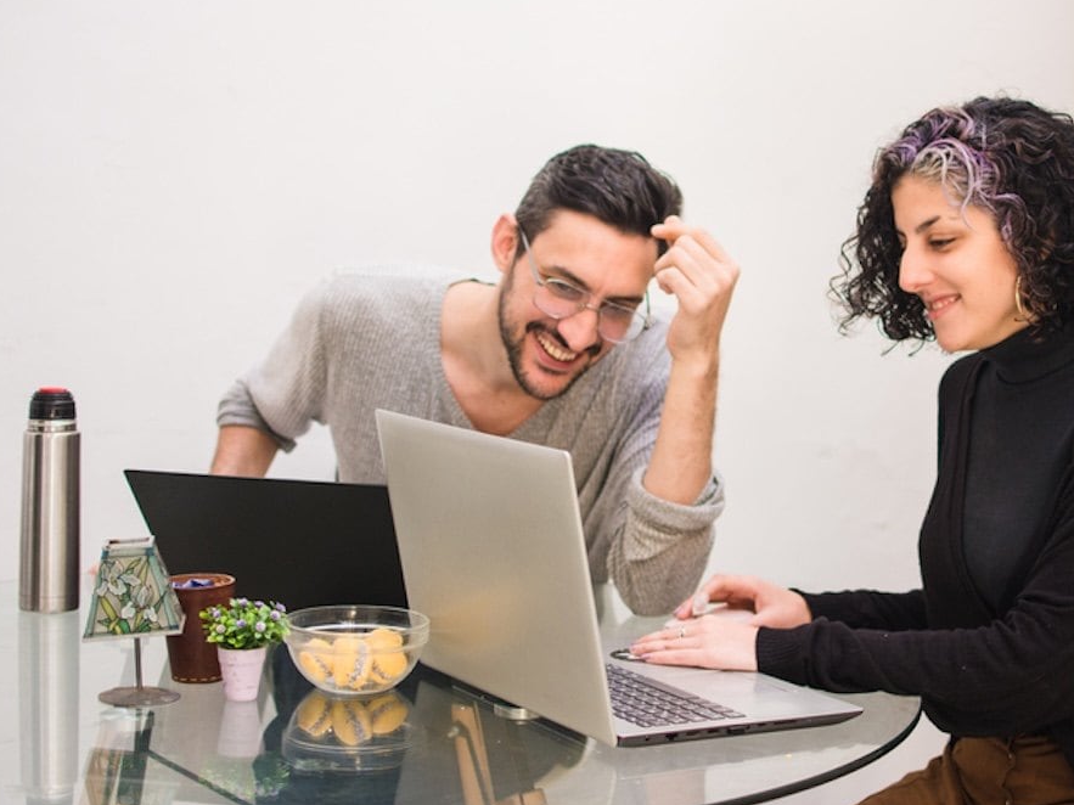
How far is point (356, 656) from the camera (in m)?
1.54
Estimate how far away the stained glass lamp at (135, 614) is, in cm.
157.1
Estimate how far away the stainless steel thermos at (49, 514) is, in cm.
191.4
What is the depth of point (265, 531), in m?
1.77
